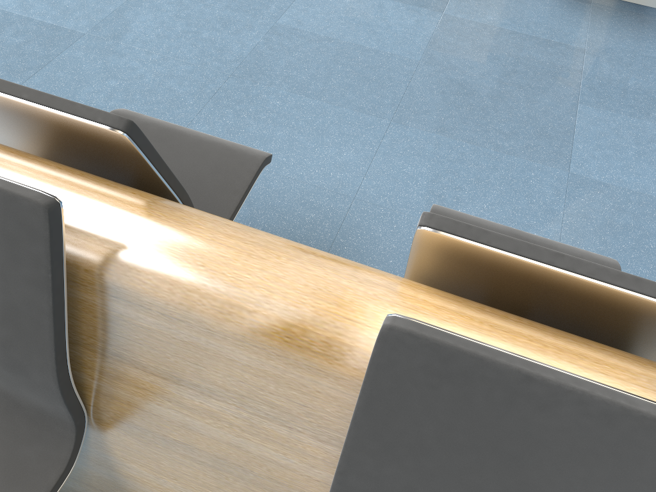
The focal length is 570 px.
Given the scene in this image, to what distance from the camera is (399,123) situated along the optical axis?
237 cm

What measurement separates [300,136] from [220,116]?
34 cm

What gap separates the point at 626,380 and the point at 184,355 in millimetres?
656

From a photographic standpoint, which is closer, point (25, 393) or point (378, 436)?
point (378, 436)

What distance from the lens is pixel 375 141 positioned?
228cm

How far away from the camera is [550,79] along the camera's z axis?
2.66 metres

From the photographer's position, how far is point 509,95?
2554 millimetres

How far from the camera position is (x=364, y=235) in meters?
1.96

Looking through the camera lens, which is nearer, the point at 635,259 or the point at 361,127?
the point at 635,259

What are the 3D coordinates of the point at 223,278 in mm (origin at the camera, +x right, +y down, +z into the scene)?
(-158, 49, 855)

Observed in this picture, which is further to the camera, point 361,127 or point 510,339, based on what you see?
point 361,127

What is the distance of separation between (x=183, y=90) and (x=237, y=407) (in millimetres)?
1802

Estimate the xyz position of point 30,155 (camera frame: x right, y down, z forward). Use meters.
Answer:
(-0.53, -0.16, 1.01)

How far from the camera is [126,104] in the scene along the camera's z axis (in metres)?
2.32

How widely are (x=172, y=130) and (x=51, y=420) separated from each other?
2.86 ft

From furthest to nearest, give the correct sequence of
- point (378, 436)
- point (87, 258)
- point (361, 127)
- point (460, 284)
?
1. point (361, 127)
2. point (460, 284)
3. point (87, 258)
4. point (378, 436)

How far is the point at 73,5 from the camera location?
109 inches

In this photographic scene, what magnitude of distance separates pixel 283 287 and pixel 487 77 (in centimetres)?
213

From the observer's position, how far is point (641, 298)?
2.49ft

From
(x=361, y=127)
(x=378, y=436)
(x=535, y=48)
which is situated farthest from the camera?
(x=535, y=48)

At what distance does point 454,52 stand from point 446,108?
1.51 ft

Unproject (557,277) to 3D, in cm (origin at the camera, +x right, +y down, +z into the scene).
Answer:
(32, 4, 80)

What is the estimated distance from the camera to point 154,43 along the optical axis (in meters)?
2.61
